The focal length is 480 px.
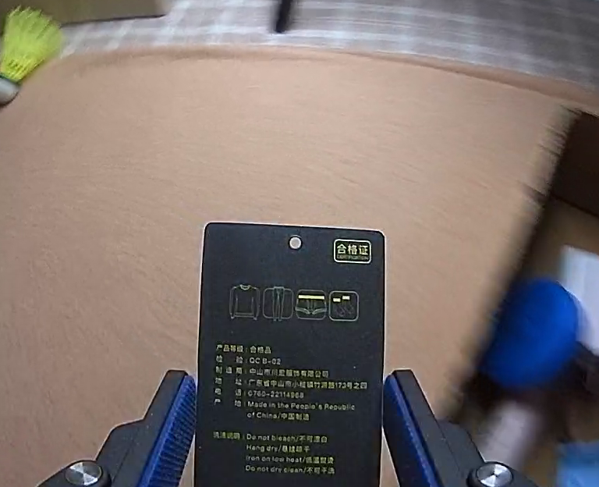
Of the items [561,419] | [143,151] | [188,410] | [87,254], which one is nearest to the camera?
[188,410]

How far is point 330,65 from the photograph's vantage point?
30.8cm

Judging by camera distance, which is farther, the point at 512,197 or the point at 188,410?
the point at 512,197

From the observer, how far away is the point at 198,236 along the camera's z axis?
0.834ft

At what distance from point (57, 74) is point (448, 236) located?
33.0cm

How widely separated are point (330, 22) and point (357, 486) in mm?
325

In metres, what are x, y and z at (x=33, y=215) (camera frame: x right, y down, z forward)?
(-0.171, -0.019, 0.277)

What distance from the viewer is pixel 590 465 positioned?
0.540 feet

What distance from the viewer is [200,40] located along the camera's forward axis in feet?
1.134

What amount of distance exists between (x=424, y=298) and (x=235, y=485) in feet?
0.463

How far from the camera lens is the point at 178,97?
0.310 metres

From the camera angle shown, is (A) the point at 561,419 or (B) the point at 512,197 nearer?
(A) the point at 561,419

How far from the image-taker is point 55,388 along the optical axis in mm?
220

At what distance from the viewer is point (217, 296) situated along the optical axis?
12.0 cm

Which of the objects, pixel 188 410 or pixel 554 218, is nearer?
pixel 188 410

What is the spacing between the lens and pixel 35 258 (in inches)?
10.26

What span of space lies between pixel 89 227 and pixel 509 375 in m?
0.236

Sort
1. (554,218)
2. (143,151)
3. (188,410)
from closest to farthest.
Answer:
(188,410)
(554,218)
(143,151)

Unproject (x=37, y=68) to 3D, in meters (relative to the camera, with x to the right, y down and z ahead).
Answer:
(-0.231, -0.157, 0.361)

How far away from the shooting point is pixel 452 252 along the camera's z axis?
233mm

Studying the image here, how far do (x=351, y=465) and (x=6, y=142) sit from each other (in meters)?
0.344

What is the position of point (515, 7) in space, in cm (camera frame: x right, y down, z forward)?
(18.0, -19.6, 33.6)

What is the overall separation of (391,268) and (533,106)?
0.497 feet
